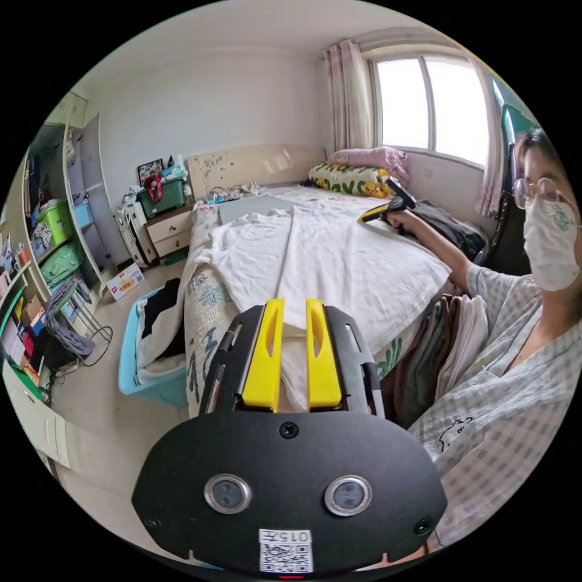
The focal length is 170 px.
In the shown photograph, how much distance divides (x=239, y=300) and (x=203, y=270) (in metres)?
0.282

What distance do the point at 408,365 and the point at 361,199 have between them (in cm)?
165.0

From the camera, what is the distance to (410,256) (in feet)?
1.756

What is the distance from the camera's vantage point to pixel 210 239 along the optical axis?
864 mm

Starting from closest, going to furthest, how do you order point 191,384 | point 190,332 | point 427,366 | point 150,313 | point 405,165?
point 191,384 < point 190,332 < point 427,366 < point 150,313 < point 405,165

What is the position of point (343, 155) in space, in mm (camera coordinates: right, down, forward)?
(794, -2210, 2036)

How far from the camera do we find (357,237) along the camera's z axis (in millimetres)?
666

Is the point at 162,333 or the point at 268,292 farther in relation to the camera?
the point at 162,333

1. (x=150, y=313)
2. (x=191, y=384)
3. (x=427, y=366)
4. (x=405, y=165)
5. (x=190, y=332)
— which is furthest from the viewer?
(x=405, y=165)

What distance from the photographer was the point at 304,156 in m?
2.804

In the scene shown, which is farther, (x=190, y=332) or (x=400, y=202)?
(x=400, y=202)

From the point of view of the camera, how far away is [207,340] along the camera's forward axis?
339 millimetres

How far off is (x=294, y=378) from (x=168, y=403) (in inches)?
35.55

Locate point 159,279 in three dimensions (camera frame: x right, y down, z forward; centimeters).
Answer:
(-184.3, -24.7, 191.8)

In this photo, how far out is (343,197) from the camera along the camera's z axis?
1.641m

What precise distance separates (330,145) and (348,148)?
53.5cm

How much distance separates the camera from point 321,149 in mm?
2815

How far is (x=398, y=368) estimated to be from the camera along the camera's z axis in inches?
24.42

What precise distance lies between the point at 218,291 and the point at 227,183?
302.3cm

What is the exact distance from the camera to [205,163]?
84.93 inches

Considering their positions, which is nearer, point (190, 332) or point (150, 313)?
point (190, 332)

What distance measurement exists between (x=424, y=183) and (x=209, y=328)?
9.854 feet

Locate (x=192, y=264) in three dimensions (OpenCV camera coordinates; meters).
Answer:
(-0.369, -0.119, 0.555)
